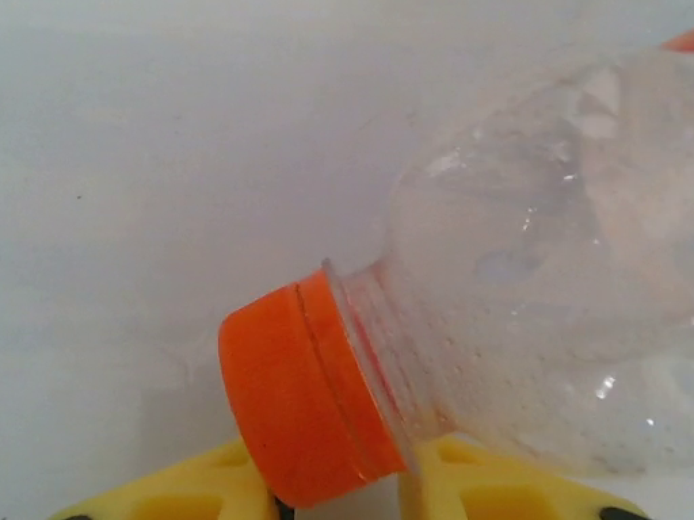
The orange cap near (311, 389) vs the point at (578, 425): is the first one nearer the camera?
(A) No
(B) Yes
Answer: B
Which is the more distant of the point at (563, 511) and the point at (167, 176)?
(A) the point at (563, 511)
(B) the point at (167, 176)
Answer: B
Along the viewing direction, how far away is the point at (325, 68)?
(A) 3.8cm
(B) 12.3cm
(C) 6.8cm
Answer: B
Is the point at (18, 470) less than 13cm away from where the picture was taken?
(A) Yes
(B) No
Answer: A
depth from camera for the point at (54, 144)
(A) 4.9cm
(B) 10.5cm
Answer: B
